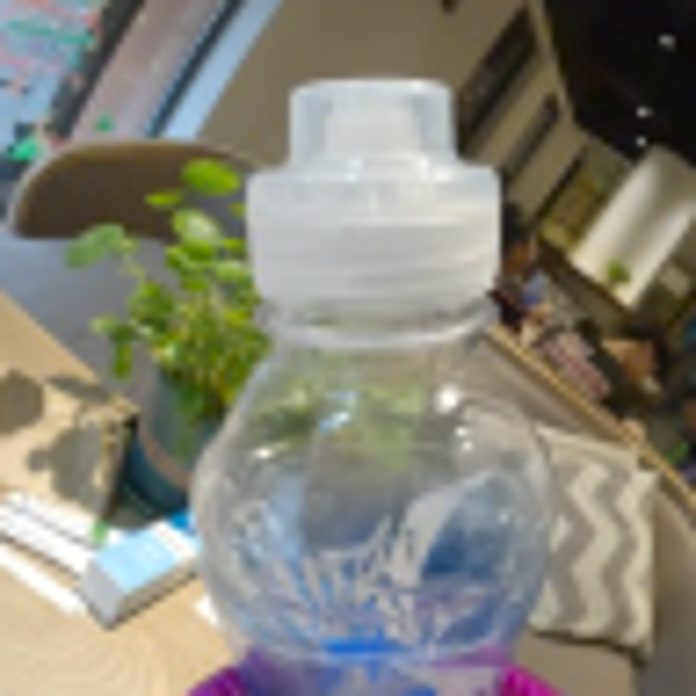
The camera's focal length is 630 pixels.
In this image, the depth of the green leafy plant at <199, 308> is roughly 0.5 m.
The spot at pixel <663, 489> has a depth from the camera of 1.4 m.
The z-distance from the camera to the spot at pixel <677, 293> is 5.7 m.
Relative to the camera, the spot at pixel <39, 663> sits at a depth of 0.3 m.
